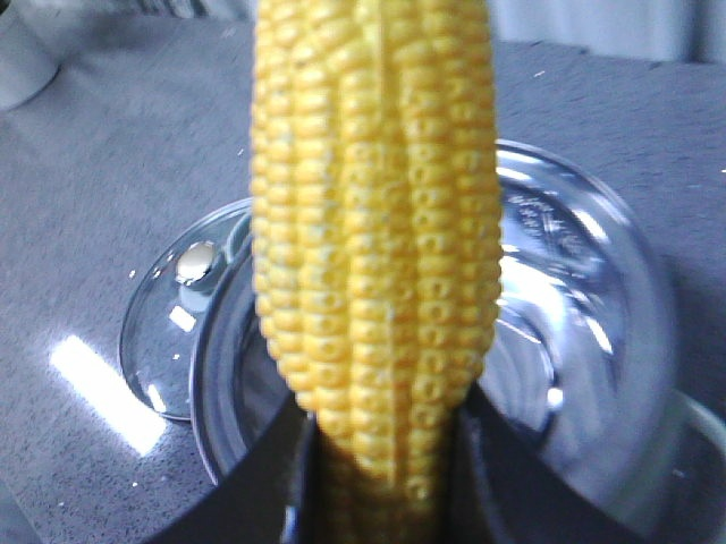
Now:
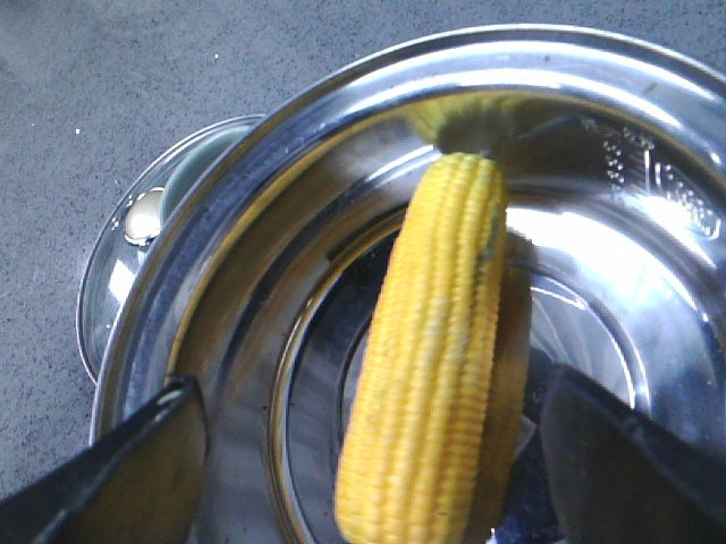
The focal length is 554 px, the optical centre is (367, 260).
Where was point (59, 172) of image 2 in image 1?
[102, 242]
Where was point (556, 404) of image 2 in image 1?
on the gripper
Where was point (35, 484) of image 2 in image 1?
on the gripper
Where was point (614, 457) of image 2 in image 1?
on the gripper
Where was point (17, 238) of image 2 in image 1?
[63, 292]
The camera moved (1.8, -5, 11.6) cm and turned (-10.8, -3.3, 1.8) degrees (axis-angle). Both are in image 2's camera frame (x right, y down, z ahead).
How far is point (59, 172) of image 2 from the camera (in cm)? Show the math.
In image 1: (102, 242)
Lens distortion: small
With the camera's turn undone = (102, 242) rotated by (10.8, 3.3, -1.8) degrees = (133, 145)
Parallax in x = 133 - 59 = 74 px
Pixels from centre = 133 - 367 = -234 px
Depth = (focal length · move right - pixels from centre · move ahead) / parallax = (554 · 1.8 - (-234) · 11.6) / 74 = (997.2 - (-2714.4)) / 74 = 3711.6 / 74 = 50.2 cm
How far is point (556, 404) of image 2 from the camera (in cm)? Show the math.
In image 1: it moves with the camera, so can't triangulate
Depth ≈ 10.4 cm
